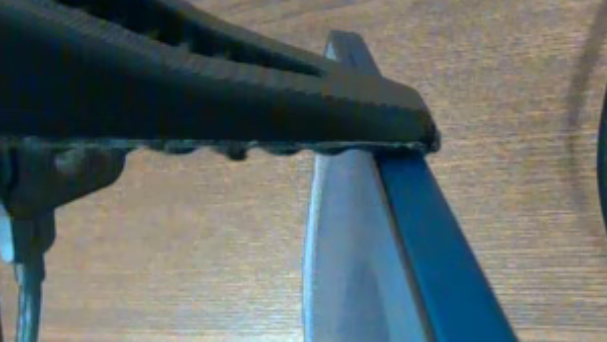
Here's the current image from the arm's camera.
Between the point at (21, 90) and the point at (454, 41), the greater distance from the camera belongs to the point at (454, 41).
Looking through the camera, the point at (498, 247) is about 24 centimetres away.
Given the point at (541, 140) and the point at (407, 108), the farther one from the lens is the point at (541, 140).
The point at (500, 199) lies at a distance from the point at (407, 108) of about 17 centimetres.
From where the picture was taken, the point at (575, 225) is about 23 centimetres away.
